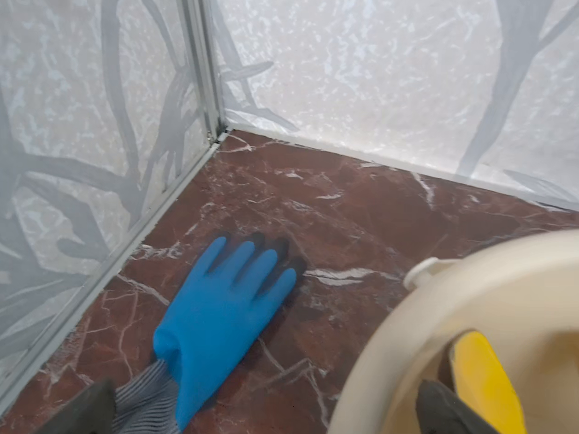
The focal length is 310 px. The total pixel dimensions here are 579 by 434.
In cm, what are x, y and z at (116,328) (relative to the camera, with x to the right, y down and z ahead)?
(-16.9, 10.2, 28.4)

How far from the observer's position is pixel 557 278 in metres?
0.134

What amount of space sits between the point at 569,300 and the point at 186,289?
25.7cm

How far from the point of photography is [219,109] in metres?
0.510

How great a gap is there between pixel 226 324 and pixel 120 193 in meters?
0.243

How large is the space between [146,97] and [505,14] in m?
0.409

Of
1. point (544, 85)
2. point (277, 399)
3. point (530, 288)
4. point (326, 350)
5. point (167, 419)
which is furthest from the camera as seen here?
point (544, 85)

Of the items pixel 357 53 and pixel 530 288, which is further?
pixel 357 53

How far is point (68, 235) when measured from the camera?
0.333 m

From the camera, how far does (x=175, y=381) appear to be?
24.0 centimetres

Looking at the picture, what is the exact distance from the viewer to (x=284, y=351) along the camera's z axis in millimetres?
279

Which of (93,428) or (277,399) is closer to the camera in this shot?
(93,428)

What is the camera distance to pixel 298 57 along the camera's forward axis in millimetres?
425

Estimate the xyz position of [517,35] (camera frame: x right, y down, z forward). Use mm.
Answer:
(230, -173, 342)

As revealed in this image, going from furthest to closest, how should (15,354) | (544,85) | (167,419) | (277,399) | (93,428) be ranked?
1. (544,85)
2. (15,354)
3. (277,399)
4. (167,419)
5. (93,428)

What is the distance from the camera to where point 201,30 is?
413 millimetres

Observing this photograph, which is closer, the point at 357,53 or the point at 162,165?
the point at 357,53

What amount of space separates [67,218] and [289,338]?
273 millimetres

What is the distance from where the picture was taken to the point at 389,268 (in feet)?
1.111

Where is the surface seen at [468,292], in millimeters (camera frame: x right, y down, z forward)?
(71, 29, 132)

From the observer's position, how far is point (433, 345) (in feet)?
0.425

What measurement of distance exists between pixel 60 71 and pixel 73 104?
3.1cm

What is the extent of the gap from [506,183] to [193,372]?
0.447 meters
